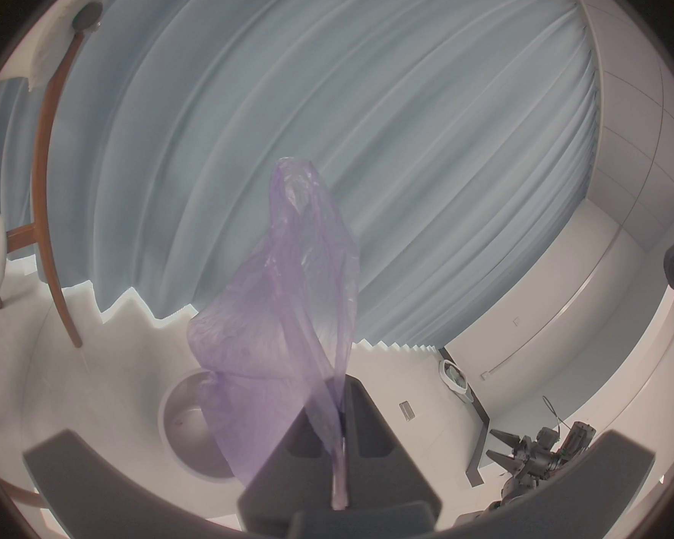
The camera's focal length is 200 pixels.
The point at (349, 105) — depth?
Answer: 34.4 cm
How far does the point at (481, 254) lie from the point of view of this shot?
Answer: 94.9 cm
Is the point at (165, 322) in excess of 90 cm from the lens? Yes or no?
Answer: No
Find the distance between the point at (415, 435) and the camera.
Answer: 84.9 cm
